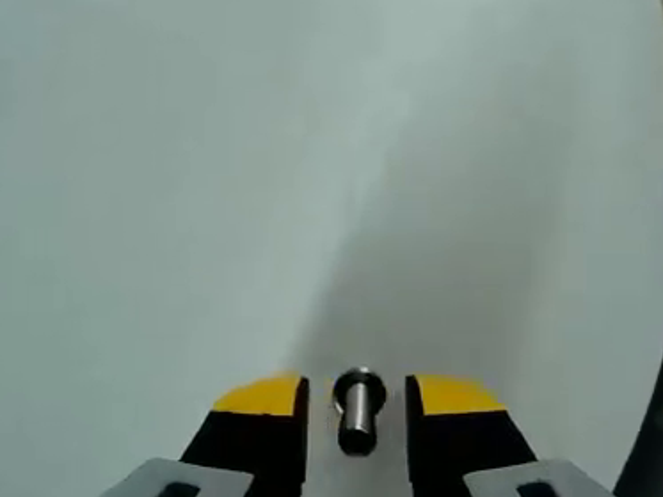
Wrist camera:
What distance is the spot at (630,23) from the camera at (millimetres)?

159 millimetres.

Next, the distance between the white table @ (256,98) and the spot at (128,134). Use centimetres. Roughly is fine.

7 centimetres.

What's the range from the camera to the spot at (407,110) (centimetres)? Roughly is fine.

16 centimetres.

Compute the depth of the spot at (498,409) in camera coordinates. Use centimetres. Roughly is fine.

8 centimetres.

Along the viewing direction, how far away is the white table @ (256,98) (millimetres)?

168 millimetres.

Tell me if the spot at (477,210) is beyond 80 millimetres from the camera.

Yes.

